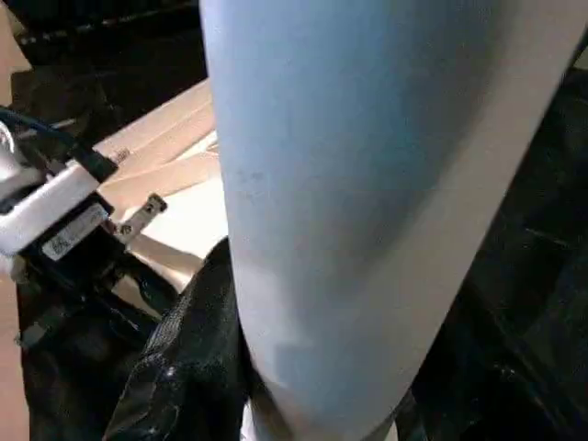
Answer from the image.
distance from camera to point [563, 374]? (in inches) Format: JSON
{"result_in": 7.6}

Tell me the distance from the viewpoint to point [190, 178]. (in inches) Format: JSON
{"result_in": 14.3}

depth from camera for point [546, 353]
(in inches) Format: JSON
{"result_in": 8.0}

How far is it from point [563, 374] over to point [546, 353]? (in inches) Format: JSON
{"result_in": 0.5}

